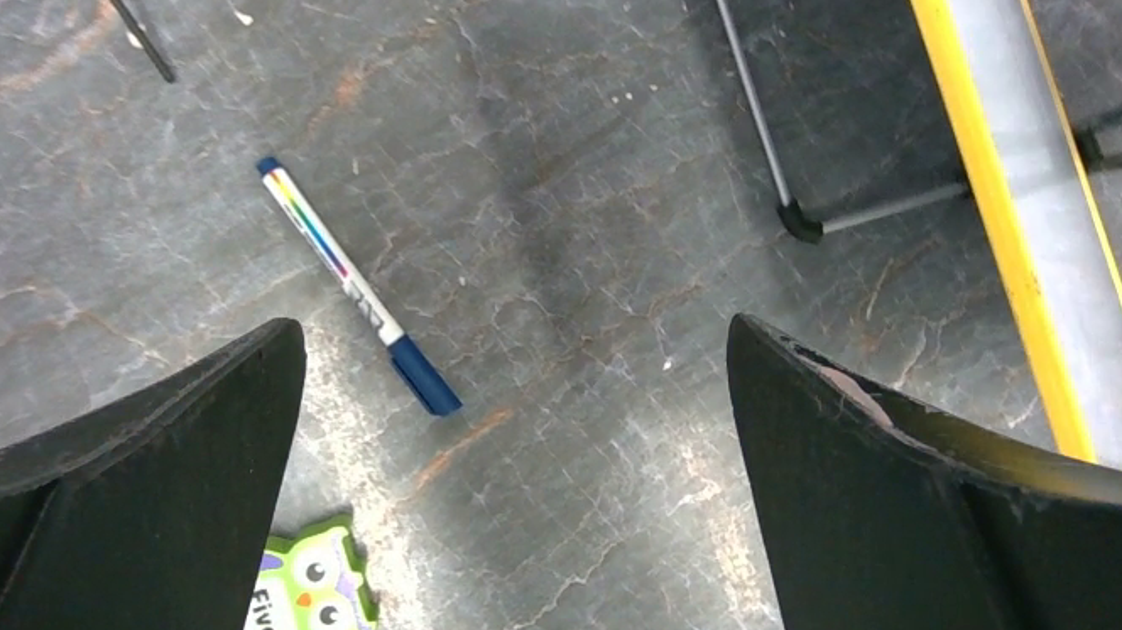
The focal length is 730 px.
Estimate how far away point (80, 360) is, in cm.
31.5
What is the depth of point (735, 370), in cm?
14.4
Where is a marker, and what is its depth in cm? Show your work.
Location: (418, 374)
Endpoints: (258, 162), (448, 412)
Span in the image = sqrt((448 - 258)**2 + (412 - 162)**2) = 314 px
Actual span ~ 14.1 cm
Distance = focal length * actual span / span in the image = 730 * 14.1 / 314 = 32.8 cm
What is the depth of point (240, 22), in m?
0.335
